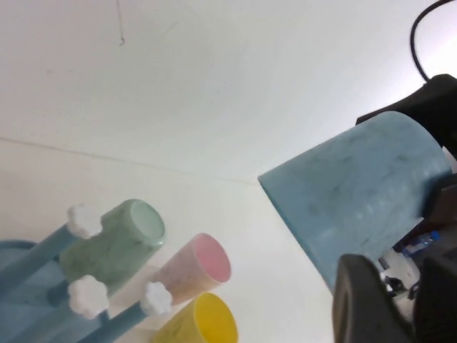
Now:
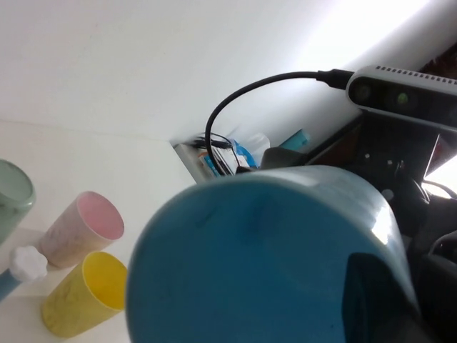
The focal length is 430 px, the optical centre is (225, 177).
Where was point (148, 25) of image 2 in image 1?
[268, 81]
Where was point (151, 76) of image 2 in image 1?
[264, 127]
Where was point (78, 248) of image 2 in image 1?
[190, 287]
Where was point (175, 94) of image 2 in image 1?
[284, 144]
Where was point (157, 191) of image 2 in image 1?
[259, 237]
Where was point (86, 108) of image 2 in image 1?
[203, 155]
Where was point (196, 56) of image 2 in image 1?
[309, 110]
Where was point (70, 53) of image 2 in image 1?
[197, 106]
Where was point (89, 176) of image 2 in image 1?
[199, 218]
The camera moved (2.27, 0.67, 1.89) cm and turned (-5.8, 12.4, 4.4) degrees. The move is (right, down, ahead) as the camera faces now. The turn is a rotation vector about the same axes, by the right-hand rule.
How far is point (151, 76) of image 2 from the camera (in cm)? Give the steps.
Match in image 1: (264, 127)
Lens distortion: small
With the camera's turn undone = (264, 127) rotated by (5.8, -12.4, -4.4) degrees = (165, 82)
Disparity in x = 165 - 151 = 14 px
Pixels from centre = 165 - 225 = -60 px
Depth = (focal length · move right - pixels from centre · move ahead) / disparity = (430 · 2.27 - (-60) · 1.89) / 14 = (976.1 - (-113.4)) / 14 = 1089.5 / 14 = 77.8 cm
